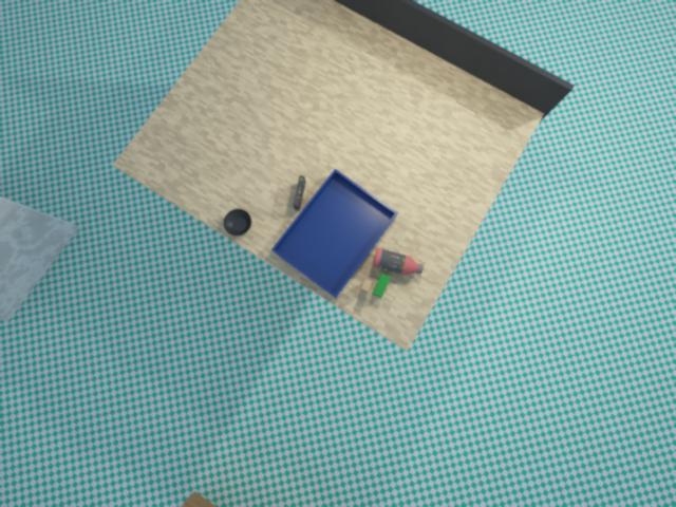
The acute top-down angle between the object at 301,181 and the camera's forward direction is 12 degrees.
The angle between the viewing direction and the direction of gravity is 10 degrees.
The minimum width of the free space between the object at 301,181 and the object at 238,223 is 5in.
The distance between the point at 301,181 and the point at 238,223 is 9in.
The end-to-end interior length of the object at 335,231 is 12in.
